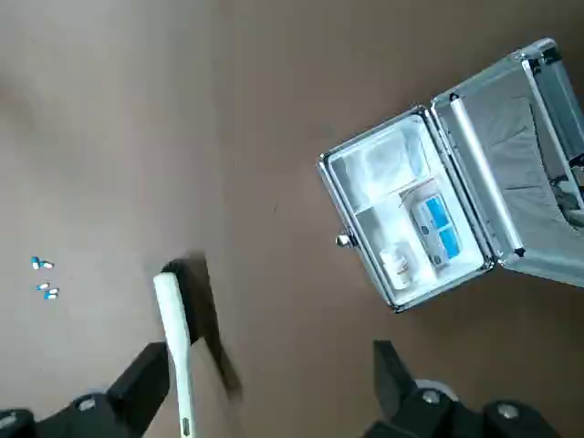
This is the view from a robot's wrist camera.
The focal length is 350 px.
Point (80,145) has a depth from the camera of 595 millimetres.
Point (324,245) has a depth from the camera of 608 millimetres.
The depth of point (528,97) is 332 millimetres.
Of the pair point (312,340) and point (387,237), the one farther out is point (312,340).
Along the camera's viewing axis, point (479,15) is 564 millimetres out.
